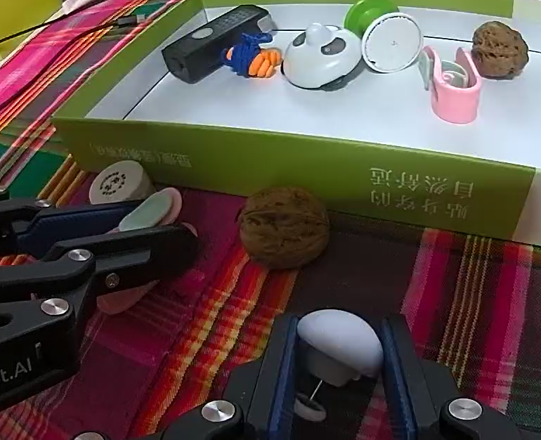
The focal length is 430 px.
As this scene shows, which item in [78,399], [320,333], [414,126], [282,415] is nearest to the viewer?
[282,415]

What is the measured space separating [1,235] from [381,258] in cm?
13.8

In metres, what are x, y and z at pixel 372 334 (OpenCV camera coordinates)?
(0.026, 0.030, 0.109)

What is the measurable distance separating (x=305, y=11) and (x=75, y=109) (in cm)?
14.9

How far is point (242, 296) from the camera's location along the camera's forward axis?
147mm

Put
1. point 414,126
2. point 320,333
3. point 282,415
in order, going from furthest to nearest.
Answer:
point 414,126
point 320,333
point 282,415

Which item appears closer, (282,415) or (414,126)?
(282,415)

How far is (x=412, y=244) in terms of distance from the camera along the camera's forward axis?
0.468ft

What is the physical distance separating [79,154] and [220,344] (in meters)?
0.12

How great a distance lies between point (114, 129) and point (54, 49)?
27.9cm

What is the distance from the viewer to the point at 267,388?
88 mm

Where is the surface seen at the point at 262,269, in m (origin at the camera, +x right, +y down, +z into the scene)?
(-0.003, 0.017, 0.151)

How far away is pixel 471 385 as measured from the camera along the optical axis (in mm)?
109

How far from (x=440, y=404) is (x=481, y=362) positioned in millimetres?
44

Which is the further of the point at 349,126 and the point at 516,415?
the point at 349,126

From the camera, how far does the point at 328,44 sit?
203 millimetres

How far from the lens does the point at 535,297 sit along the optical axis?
11.9 centimetres

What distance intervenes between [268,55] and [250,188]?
100 millimetres

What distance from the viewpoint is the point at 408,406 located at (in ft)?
0.26

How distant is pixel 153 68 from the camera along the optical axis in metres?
0.24

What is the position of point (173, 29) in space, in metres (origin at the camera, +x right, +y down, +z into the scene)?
(-0.065, -0.120, 0.252)

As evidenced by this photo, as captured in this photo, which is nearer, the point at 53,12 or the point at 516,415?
the point at 516,415

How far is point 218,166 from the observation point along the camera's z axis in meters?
0.16
